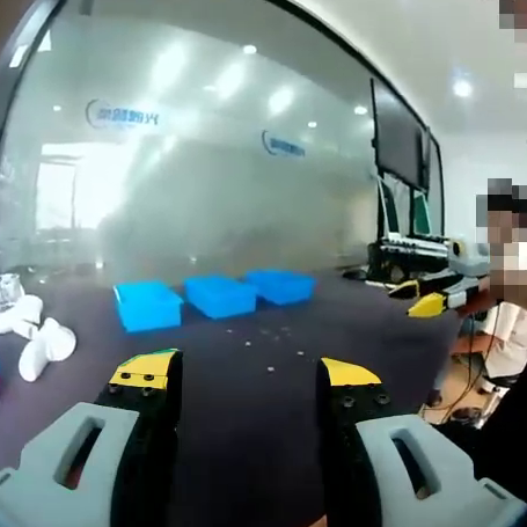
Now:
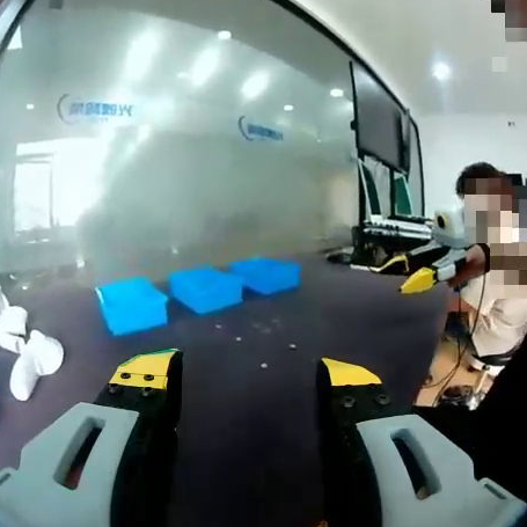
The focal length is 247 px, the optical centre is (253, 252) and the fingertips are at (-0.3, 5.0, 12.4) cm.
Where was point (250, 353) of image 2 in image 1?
[258, 357]
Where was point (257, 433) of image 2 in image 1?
[257, 432]
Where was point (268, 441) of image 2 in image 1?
[269, 442]
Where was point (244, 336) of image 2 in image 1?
[254, 341]
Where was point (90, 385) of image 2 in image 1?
[98, 377]
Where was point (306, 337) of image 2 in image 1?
[314, 346]
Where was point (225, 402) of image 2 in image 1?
[228, 400]
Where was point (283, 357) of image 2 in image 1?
[289, 362]
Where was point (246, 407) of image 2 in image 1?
[248, 406]
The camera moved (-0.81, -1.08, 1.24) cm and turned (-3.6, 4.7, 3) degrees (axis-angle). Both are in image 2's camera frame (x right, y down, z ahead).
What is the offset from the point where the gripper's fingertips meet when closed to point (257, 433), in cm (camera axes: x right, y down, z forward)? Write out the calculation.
In image 1: (257, 432)
Lens distortion: too large to triangulate
Depth by eye ≈ 18.2 cm
Right of the camera ≈ 0.3 cm
Down from the camera ≈ 16.8 cm
From the fingertips = (right, down, depth) − fingertips = (0.3, 16.8, 18.2) − (-0.3, 5.0, 12.4) = (0.6, 11.8, 5.8) cm
Is that point where the fingertips would close? no
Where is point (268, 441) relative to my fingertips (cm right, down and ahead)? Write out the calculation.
In image 1: (269, 442)
Lens distortion: too large to triangulate
Depth by eye ≈ 17.2 cm
Right of the camera ≈ 1.3 cm
Down from the camera ≈ 17.0 cm
From the fingertips = (right, down, depth) − fingertips = (1.3, 17.0, 17.2) − (-0.3, 5.0, 12.4) = (1.6, 12.0, 4.8) cm
Is that point where the fingertips would close? no
